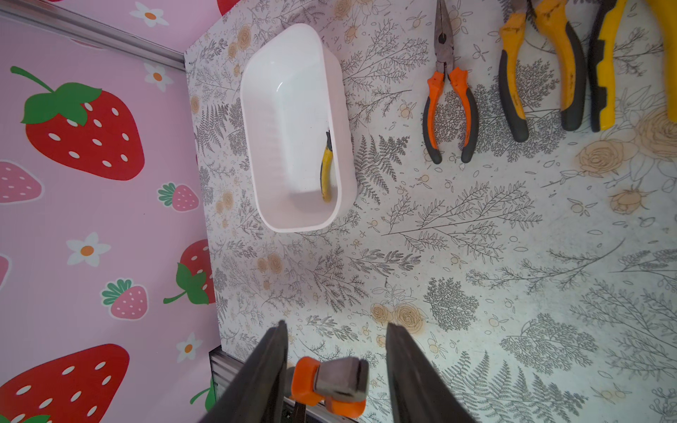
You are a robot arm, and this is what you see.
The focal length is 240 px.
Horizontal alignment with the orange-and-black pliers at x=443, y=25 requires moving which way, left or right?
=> right
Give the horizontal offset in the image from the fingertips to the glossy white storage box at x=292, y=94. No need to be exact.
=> left by 72 mm
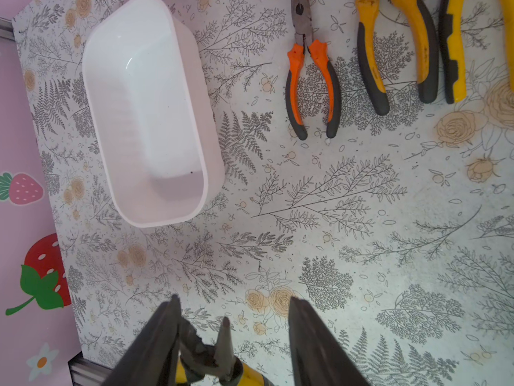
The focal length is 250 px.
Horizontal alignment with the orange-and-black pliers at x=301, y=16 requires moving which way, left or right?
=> right
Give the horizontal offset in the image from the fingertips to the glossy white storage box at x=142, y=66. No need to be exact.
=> left by 139 mm
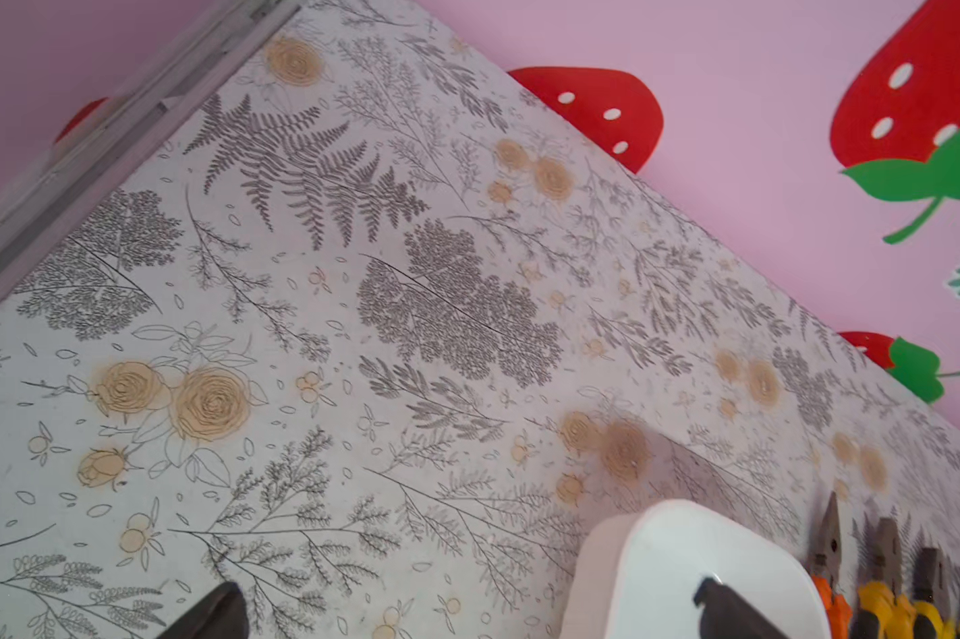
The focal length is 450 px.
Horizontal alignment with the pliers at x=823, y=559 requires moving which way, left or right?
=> right
